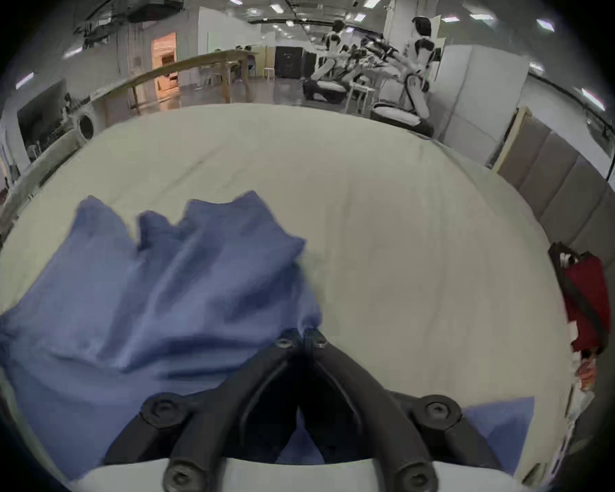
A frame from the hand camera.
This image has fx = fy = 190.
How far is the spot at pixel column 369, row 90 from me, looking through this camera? Approx. 195cm.
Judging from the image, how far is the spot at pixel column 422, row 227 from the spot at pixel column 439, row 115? Approx. 333cm.
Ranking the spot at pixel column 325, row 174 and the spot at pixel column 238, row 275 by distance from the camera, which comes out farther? The spot at pixel column 325, row 174.
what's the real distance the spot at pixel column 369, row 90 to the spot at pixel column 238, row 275 Approx. 290cm.
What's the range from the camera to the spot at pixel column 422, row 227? Approx. 22cm.
